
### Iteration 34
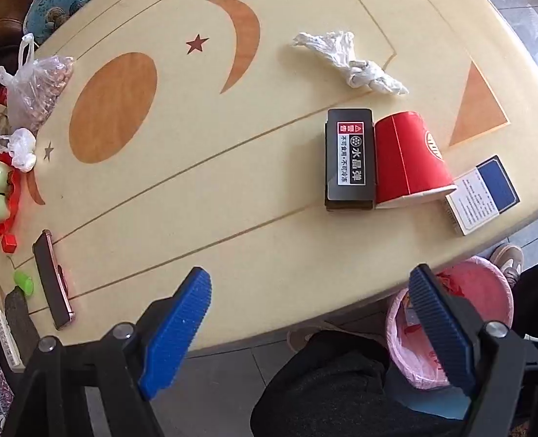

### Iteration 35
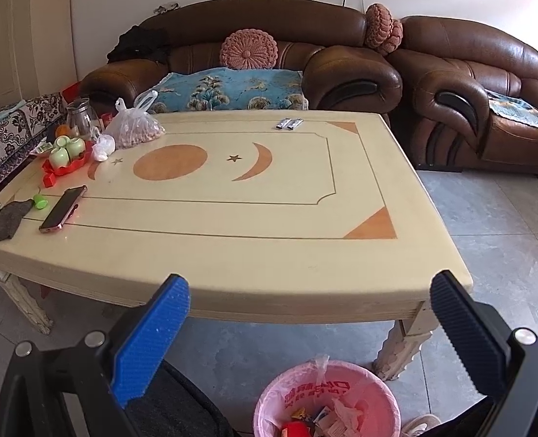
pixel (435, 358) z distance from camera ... 28.7 in
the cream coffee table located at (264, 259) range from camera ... 19.1 in
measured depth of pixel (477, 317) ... 2.9 in
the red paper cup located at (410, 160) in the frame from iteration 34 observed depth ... 9.7 in
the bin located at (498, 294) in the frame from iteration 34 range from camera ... 17.3 in
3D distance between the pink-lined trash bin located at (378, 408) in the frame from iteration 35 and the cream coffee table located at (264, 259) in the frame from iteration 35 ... 14.7 in
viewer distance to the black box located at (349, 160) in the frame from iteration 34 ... 11.5 in
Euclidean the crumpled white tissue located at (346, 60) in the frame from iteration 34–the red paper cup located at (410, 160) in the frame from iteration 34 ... 6.0 in
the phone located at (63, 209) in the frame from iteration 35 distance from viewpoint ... 23.0 in
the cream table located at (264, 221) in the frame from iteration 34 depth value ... 13.3 in
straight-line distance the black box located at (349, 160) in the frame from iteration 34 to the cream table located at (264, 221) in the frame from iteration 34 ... 4.6 in
